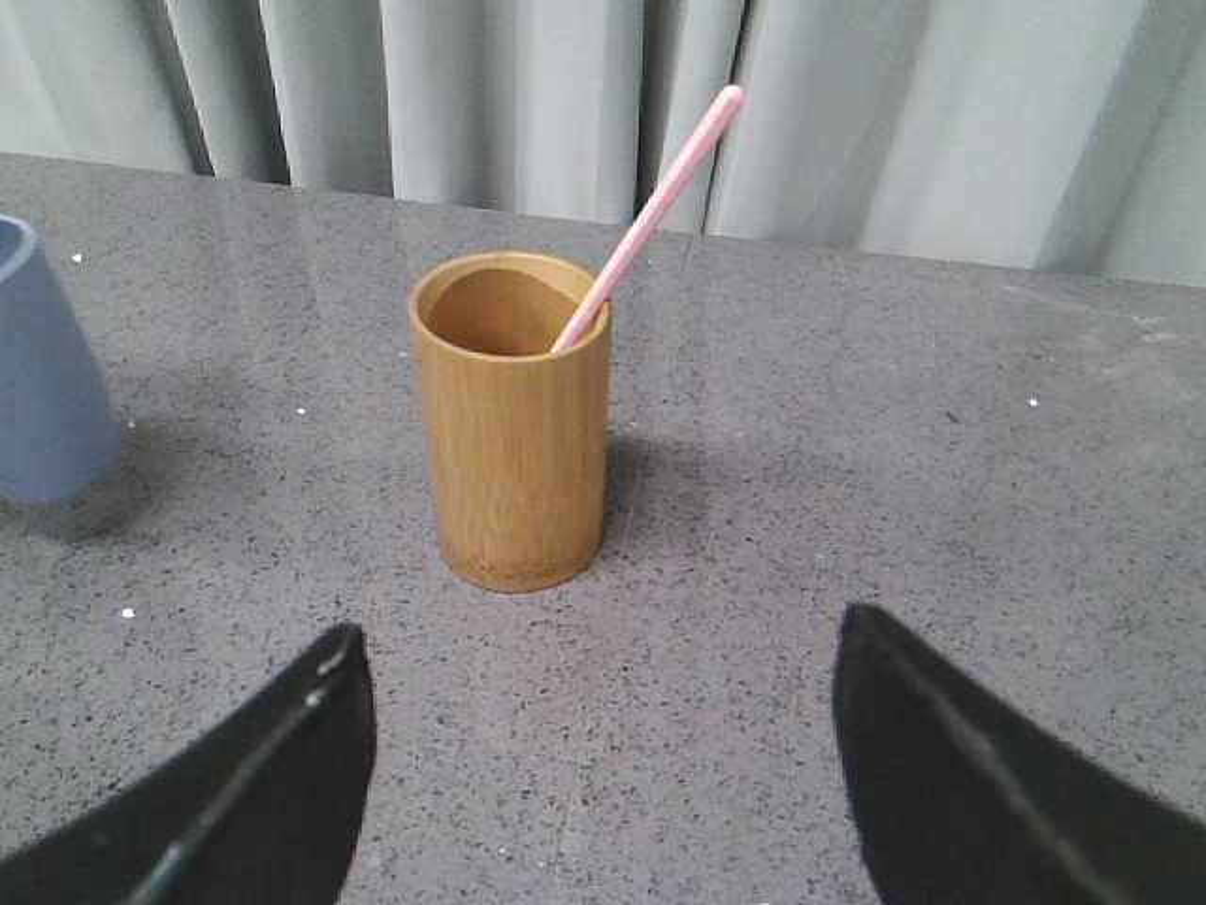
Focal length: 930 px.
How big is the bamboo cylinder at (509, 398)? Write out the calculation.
Real size ~ 14.8 cm
Edge pixels: (509, 251), (509, 591)
Size in the image = 591 - 251 = 340 px
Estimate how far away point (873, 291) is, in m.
0.634
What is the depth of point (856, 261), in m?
0.666
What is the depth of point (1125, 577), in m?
0.439
